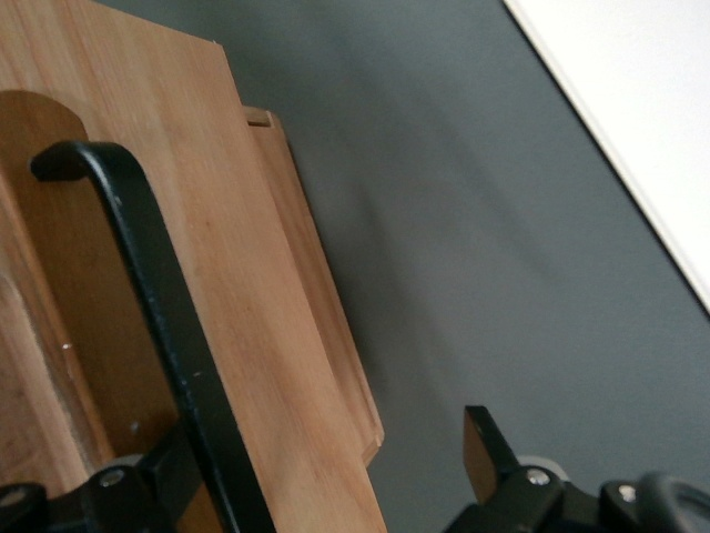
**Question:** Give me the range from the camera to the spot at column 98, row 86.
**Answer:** roughly 159 millimetres

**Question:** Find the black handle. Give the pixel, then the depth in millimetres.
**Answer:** column 155, row 322, 108 millimetres

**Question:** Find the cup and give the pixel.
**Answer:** I don't see the cup anywhere in the frame.

